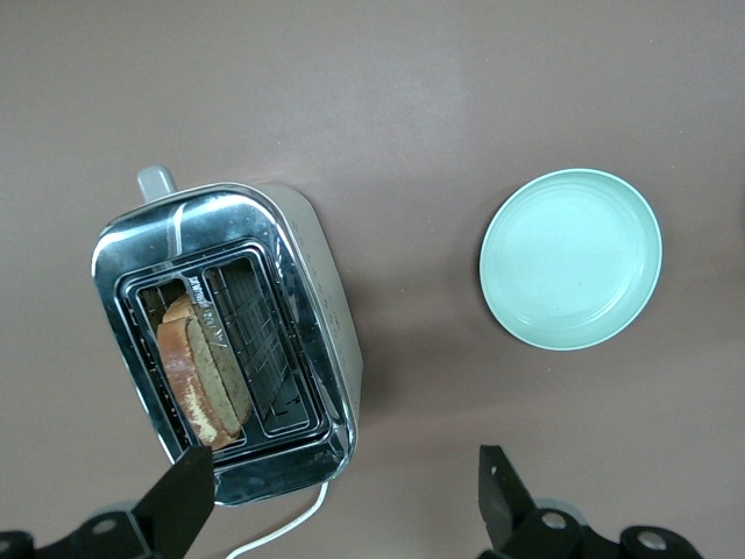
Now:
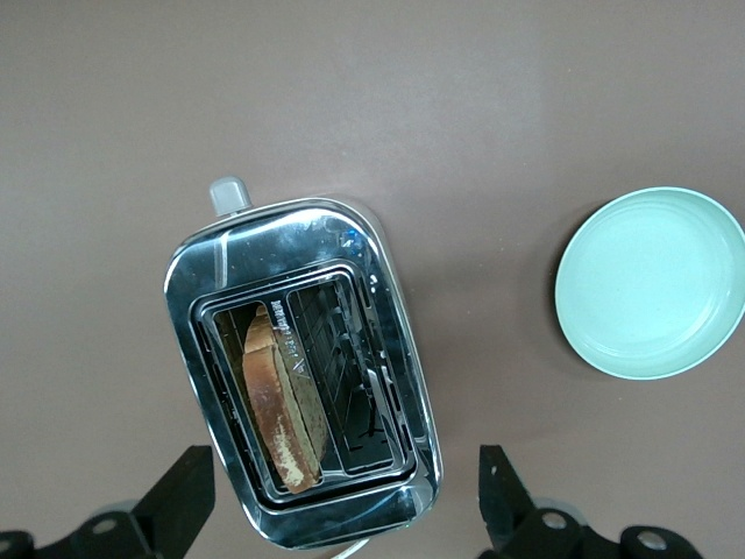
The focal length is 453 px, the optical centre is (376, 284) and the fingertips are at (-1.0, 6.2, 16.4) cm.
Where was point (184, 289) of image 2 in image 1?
[108, 268]
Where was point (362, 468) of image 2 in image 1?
[282, 429]
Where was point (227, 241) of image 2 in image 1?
[146, 224]
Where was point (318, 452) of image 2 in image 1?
[241, 415]
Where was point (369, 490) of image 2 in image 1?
[289, 449]
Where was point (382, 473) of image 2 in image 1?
[298, 433]
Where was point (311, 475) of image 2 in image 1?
[225, 432]
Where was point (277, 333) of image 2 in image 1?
[196, 307]
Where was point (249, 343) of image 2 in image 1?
[168, 315]
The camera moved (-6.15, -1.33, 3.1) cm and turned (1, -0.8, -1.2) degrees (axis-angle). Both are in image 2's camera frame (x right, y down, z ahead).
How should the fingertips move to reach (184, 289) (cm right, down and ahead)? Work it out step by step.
Match in image 1: (108, 268)
Lens distortion: small
Corrected for the turn = (108, 268) rotated by (-1, 0.8, 1.2) degrees = (117, 271)
Parallax in x = 117 - 184 = -67 px
Pixels from centre = 117 - 376 = -259 px
Depth = (focal length * move right - pixels from centre * move ahead) / parallax = (453 * (-6.15) - (-259) * 3.1) / (-67) = (-2785.95 - (-802.9)) / (-67) = -1983.05 / (-67) = 29.6 cm
Right of the camera = (x - centre x) * depth / focal length = (184 - 376) * 29.6 / 453 = -12.5 cm
Down from the camera = (y - centre y) * depth / focal length = (289 - 284) * 29.6 / 453 = 0.3 cm
From the fingertips = (right, down, depth) - fingertips = (-12.5, 0.3, 29.6) - (-1.0, 6.2, 16.4) = (-11.5, -5.9, 13.2) cm
Between the fingers? no
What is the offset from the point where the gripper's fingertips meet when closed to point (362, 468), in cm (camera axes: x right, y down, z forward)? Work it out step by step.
Match in image 1: (282, 429)
Lens distortion: small
Corrected for the turn = (282, 429) rotated by (-1, 0.8, 1.2) degrees = (285, 435)
Parallax in x = 285 - 362 = -77 px
Pixels from centre = 285 - 376 = -91 px
Depth = (focal length * move right - pixels from centre * move ahead) / parallax = (453 * (-6.15) - (-91) * 3.1) / (-77) = (-2785.95 - (-282.1)) / (-77) = -2503.85 / (-77) = 32.5 cm
Right of the camera ≈ -1.0 cm
Down from the camera ≈ 13.4 cm
From the fingertips = (right, down, depth) - fingertips = (-1.0, 13.4, 32.5) - (-1.0, 6.2, 16.4) = (0.0, 7.2, 16.1) cm
Between the fingers? no
